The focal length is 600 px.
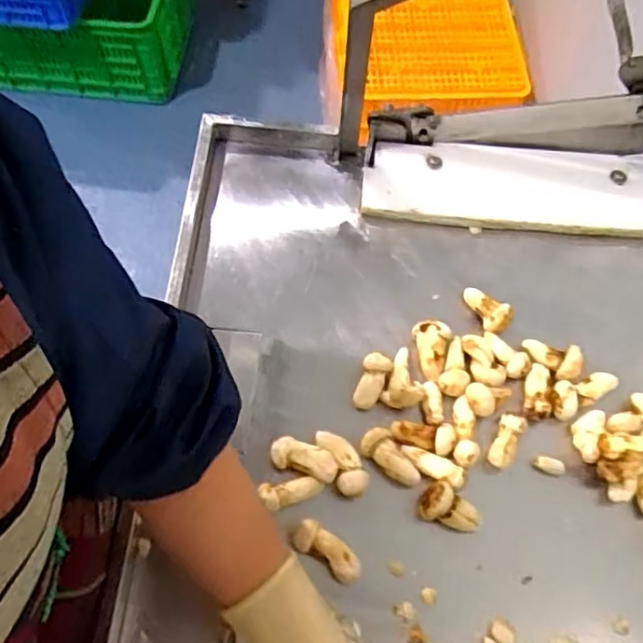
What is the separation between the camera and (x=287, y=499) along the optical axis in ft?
1.620

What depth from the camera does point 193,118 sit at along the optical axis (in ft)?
5.293

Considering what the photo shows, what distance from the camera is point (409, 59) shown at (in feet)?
4.322

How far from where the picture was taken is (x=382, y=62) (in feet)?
4.280

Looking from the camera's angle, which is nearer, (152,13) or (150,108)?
(152,13)

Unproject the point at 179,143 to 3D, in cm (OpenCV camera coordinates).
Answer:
(-37.7, -47.4, 159.5)

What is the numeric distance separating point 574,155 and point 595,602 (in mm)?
444

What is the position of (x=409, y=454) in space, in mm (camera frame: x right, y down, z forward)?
(76, 115, 519)

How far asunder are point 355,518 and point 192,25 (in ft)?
4.937

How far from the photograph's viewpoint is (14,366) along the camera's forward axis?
8.53 inches

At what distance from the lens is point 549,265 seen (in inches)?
24.29

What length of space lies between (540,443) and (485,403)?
0.248ft

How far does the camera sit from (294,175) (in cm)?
65.0

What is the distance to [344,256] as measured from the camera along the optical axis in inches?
24.25

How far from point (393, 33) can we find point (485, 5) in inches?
8.89

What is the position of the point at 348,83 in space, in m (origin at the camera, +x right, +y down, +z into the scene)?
(0.025, -0.220, 0.556)

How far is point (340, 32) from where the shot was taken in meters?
1.522

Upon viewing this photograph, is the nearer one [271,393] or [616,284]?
[271,393]

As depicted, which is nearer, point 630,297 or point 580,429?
point 580,429

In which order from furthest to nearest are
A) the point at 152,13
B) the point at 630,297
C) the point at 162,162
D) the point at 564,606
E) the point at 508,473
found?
the point at 162,162
the point at 152,13
the point at 630,297
the point at 508,473
the point at 564,606

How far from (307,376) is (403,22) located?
42.72 inches

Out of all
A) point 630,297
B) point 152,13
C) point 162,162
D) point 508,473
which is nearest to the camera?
point 508,473

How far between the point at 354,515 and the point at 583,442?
0.208 metres
